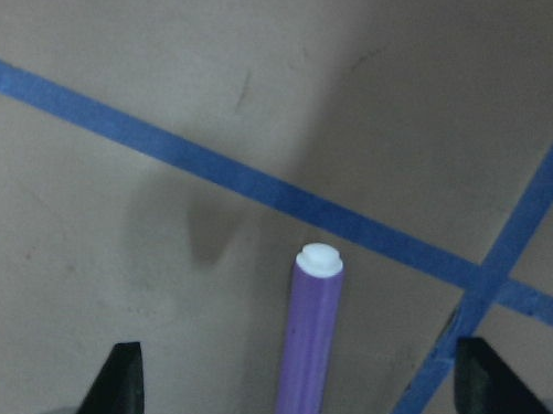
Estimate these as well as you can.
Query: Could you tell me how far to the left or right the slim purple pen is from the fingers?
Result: right by 0.6 centimeters
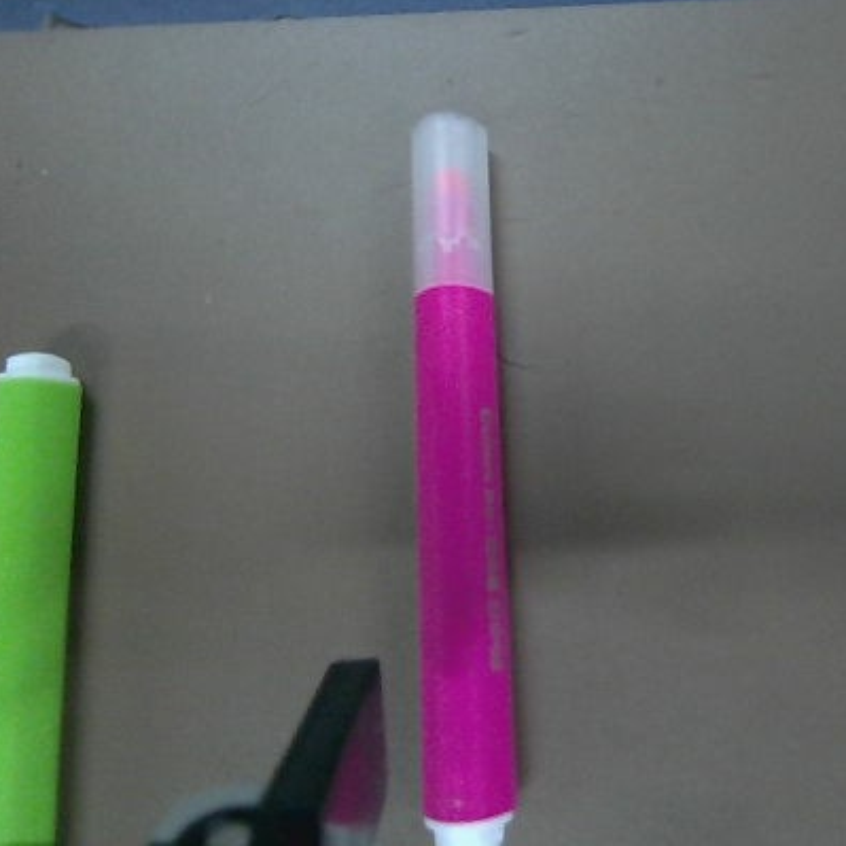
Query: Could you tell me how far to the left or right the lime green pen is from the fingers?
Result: left by 11.1 centimeters
